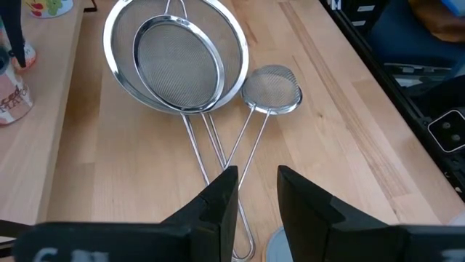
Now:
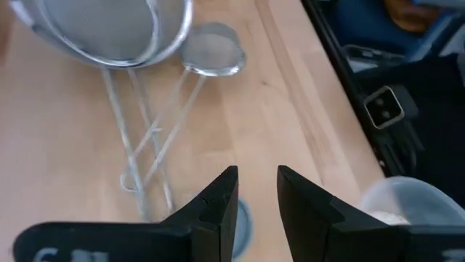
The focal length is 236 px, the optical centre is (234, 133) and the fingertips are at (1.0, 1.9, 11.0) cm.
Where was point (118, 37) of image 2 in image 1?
[190, 86]
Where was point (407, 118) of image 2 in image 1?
out of view
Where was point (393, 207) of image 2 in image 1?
out of view
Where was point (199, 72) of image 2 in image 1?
[263, 111]
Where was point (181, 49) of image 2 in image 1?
[243, 91]
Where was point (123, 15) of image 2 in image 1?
[193, 67]
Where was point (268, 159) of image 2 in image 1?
[334, 189]
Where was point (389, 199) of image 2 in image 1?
out of view
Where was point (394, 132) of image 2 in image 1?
out of view
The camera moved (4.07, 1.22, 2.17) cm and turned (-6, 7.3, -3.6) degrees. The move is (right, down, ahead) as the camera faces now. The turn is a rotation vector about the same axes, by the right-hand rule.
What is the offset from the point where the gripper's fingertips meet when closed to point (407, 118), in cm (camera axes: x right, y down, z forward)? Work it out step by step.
Same point in image 1: out of view, so can't triangulate
Depth ≈ 27.9 cm
Right of the camera ≈ 20.7 cm
Down from the camera ≈ -1.8 cm
Offset = (right, down, depth) − fingertips = (20.7, -1.8, 27.9) − (1.0, 1.9, 11.0) = (19.7, -3.7, 16.9) cm
Between the fingers? no
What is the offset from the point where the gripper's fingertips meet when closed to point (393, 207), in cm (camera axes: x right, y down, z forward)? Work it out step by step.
Same point in image 1: out of view, so can't triangulate
Depth ≈ 26.2 cm
Right of the camera ≈ 17.9 cm
Down from the camera ≈ 8.2 cm
Offset = (right, down, depth) − fingertips = (17.9, 8.2, 26.2) − (1.0, 1.9, 11.0) = (16.9, 6.3, 15.2) cm
Between the fingers? no
